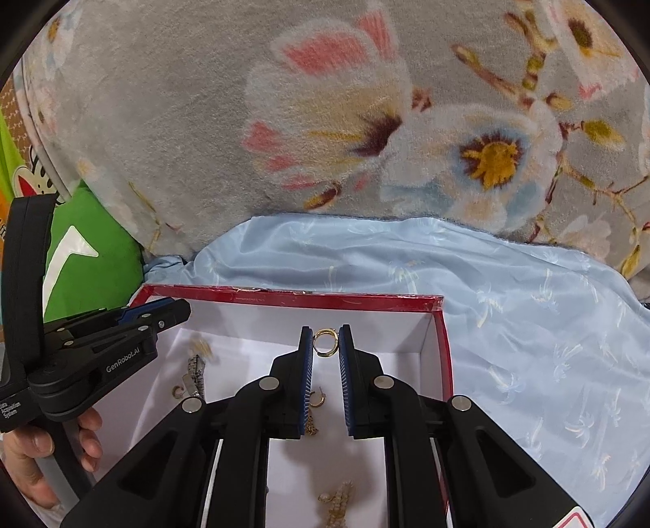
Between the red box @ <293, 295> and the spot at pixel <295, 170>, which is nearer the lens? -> the red box @ <293, 295>
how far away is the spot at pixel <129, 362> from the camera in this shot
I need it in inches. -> approx. 3.5 in
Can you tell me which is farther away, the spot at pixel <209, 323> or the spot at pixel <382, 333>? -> the spot at pixel <209, 323>
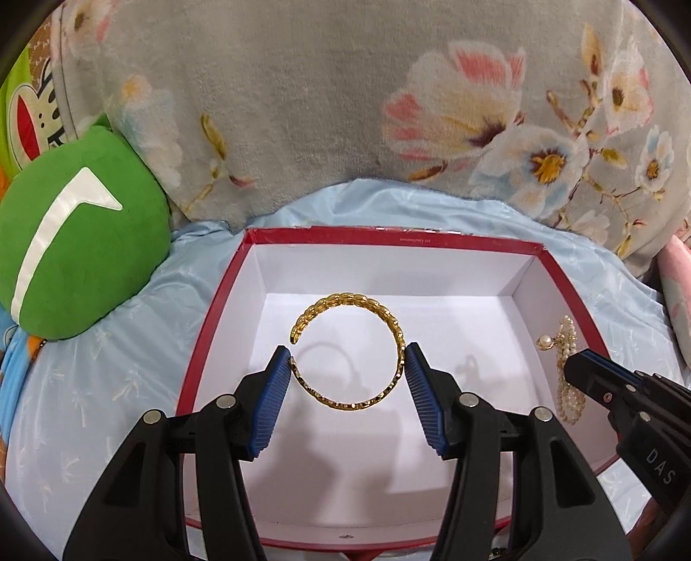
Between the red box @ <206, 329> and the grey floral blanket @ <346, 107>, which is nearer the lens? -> the red box
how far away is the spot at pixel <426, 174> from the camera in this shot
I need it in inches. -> approx. 13.3 in
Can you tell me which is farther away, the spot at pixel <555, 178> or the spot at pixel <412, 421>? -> the spot at pixel <555, 178>
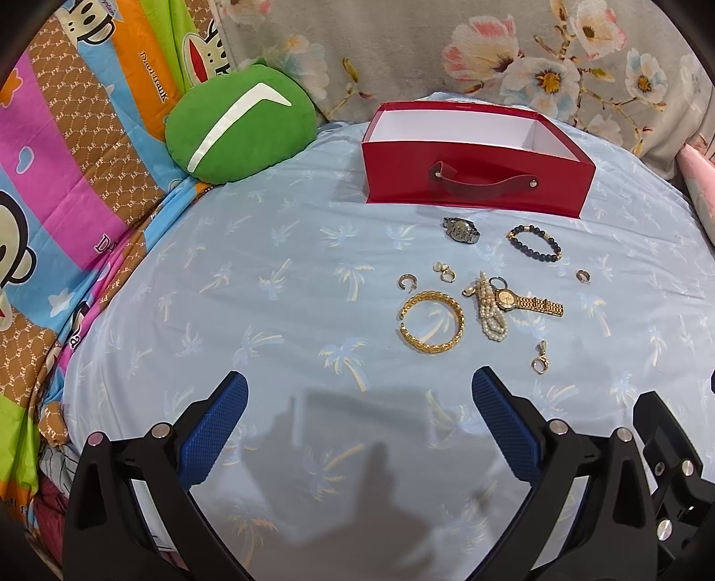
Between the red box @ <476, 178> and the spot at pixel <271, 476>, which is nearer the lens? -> the spot at pixel <271, 476>
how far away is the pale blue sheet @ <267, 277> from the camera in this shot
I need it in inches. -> approx. 12.0 in
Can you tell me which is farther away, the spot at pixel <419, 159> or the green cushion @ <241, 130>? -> the green cushion @ <241, 130>
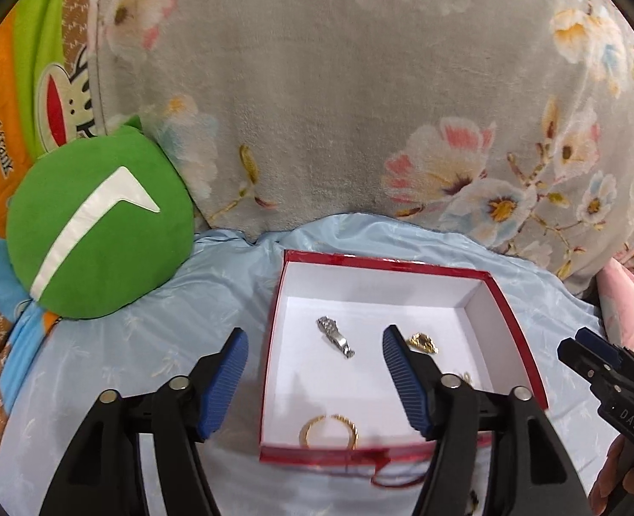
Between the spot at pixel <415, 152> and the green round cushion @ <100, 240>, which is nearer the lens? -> the green round cushion @ <100, 240>
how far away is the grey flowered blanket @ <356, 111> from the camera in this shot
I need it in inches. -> approx. 12.9 in
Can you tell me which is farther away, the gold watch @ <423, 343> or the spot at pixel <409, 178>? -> the spot at pixel <409, 178>
